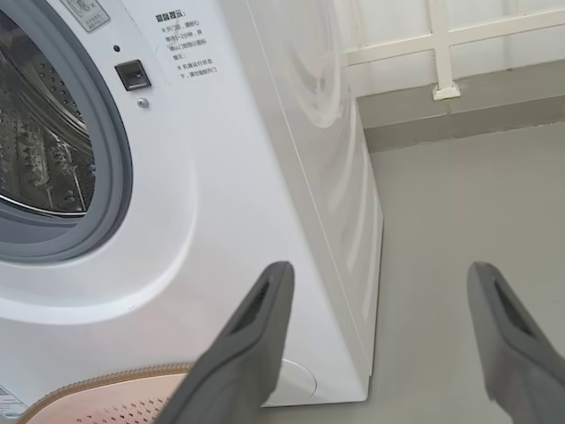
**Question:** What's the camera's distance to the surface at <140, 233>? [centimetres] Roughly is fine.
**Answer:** 47 centimetres

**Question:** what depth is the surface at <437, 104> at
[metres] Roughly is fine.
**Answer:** 1.12 metres

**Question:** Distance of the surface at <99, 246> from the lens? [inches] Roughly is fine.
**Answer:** 20 inches

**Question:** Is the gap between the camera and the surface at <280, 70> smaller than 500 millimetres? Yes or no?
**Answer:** Yes

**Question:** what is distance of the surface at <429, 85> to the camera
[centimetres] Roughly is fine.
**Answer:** 123 centimetres

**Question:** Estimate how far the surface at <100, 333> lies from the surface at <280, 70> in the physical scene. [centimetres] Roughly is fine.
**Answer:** 36 centimetres

